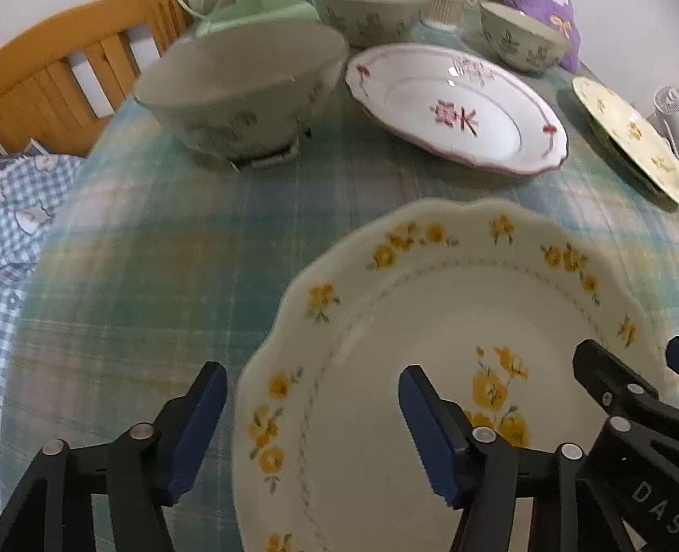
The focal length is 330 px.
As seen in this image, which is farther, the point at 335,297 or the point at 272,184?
the point at 272,184

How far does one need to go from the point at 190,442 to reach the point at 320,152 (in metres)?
0.187

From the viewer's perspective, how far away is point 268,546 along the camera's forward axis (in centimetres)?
8.0

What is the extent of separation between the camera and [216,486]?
11.4 centimetres

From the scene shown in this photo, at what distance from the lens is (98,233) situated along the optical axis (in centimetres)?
17.3

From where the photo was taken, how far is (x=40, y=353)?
132 mm

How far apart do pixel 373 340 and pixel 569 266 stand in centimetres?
11.2

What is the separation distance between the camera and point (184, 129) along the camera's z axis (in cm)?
13.5

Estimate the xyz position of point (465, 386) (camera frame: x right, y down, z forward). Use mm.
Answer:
(58, 49, 134)

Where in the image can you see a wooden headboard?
[42,77]

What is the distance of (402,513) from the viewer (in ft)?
0.336

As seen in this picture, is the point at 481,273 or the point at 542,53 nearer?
the point at 481,273

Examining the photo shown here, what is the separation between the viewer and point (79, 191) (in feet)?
0.629

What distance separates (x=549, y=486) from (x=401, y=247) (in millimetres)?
109

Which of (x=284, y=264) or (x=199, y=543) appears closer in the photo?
(x=199, y=543)

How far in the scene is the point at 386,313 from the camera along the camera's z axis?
5.43 inches

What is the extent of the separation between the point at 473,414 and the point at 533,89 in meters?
0.361

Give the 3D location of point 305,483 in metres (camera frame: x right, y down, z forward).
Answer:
(-0.011, 0.075, 0.101)
